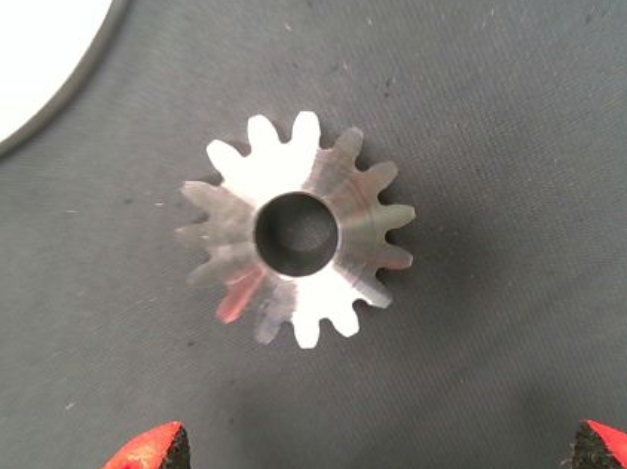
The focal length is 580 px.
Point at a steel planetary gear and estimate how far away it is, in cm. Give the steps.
Pixel: (303, 288)
Endpoints: (252, 305), (352, 128)
Size in pixels = sqrt((352 - 252)^2 + (305 - 128)^2) = 203 px
Actual size: about 4.2 cm
Distance from the camera = focal length * actual size / size in pixels = 580 * 4.2 / 203 = 12.0 cm
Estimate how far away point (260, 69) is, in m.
0.117
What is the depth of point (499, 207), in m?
0.126
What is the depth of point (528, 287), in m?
0.131
